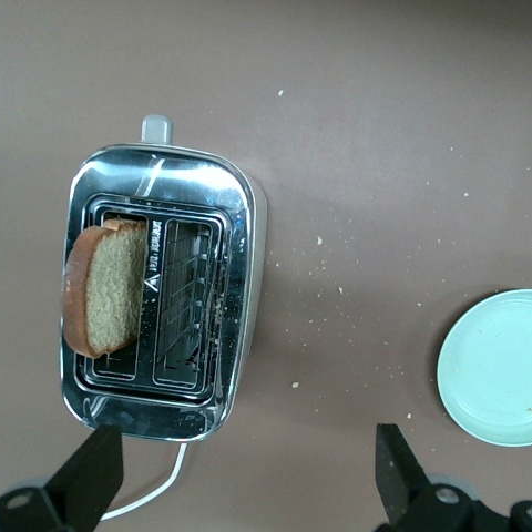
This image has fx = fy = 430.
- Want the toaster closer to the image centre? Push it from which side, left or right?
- left
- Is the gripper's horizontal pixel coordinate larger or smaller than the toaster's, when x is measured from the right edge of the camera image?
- smaller
